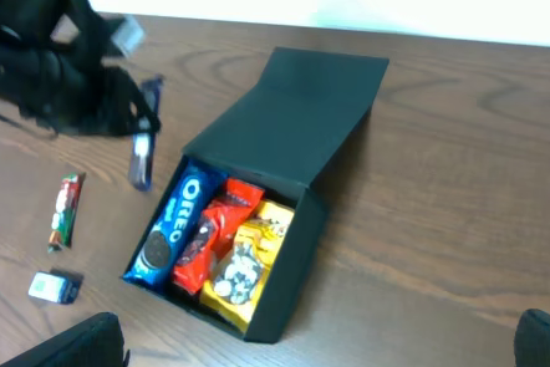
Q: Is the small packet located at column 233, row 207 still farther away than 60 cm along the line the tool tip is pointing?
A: No
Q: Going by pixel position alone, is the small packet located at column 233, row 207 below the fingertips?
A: No
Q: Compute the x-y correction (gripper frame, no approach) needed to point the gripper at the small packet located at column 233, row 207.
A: Left by 10.6 cm, down by 15.9 cm
